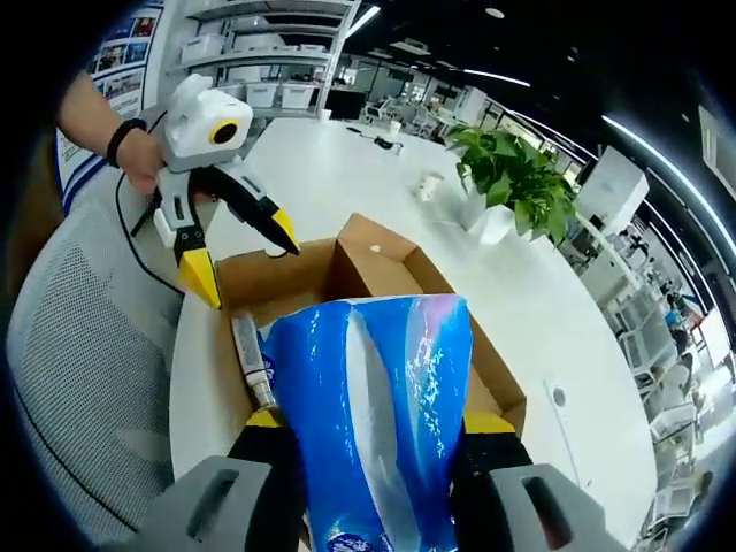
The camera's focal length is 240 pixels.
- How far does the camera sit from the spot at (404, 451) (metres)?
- 0.067m, roughly.
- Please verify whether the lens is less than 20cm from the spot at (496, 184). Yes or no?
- no
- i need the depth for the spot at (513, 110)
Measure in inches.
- It's roughly 152.8in from the lens.
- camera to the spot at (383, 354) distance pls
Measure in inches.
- Maybe 3.2in.
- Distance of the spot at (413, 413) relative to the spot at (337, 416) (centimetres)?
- Just about 2.4cm.
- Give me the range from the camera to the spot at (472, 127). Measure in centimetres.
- Roughly 45.5cm.
